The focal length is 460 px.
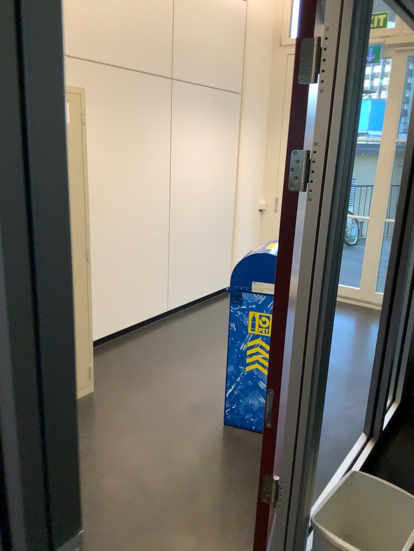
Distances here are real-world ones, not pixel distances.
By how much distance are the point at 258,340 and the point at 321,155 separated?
141 centimetres

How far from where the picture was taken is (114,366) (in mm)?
3377

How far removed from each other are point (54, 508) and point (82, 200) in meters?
2.21

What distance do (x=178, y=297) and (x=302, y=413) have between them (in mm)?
3128

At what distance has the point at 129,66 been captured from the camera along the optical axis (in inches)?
135

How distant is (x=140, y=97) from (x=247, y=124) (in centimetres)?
162

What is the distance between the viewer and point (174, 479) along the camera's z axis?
2248 mm

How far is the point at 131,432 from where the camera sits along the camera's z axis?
261 cm

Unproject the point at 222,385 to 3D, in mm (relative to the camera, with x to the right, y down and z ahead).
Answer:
(110, 799, 3160)

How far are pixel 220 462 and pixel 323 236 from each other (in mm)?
1543

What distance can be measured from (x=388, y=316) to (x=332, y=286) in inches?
44.2

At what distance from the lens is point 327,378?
3.41m

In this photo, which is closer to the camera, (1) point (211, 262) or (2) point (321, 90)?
(2) point (321, 90)

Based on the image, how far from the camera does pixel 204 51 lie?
4129mm

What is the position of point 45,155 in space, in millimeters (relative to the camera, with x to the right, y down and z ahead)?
(-179, -127, 510)

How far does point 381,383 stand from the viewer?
2.42m

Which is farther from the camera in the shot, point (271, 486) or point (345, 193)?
point (271, 486)

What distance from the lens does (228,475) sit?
2.31m

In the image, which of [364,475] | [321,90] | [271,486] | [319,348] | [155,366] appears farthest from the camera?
[155,366]

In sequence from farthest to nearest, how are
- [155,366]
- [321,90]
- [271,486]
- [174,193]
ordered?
[174,193] → [155,366] → [271,486] → [321,90]

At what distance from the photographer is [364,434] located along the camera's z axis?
7.64ft

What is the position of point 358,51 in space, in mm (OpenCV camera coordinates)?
(392, -564, 1186)

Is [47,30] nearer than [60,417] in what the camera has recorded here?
Yes
